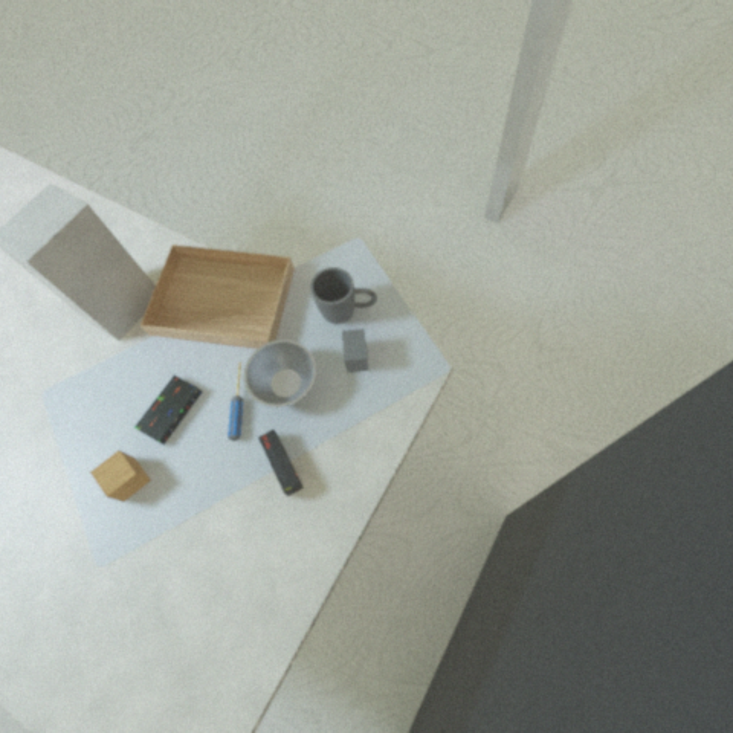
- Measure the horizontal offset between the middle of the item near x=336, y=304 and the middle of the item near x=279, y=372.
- 6.3 inches
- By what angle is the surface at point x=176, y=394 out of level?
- 0 degrees
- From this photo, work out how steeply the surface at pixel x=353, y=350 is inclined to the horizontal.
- 1 degree
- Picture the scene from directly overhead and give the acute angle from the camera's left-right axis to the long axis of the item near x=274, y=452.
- 62 degrees
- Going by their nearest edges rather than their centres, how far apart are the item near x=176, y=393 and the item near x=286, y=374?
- 3.4 inches
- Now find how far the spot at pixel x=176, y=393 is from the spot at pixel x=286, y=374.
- 7.0 inches
